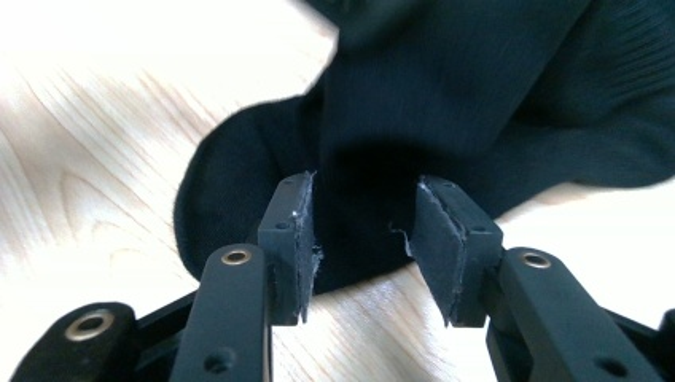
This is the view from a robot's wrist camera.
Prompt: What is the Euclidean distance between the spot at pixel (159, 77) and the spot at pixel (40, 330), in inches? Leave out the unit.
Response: 4.4

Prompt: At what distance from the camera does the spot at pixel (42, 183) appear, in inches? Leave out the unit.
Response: 5.4

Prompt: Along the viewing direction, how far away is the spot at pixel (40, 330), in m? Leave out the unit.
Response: 0.107

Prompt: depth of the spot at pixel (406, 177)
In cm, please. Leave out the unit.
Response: 10.2

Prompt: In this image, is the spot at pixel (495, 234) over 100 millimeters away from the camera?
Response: Nope.

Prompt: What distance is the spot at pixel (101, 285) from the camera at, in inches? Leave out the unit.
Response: 4.5

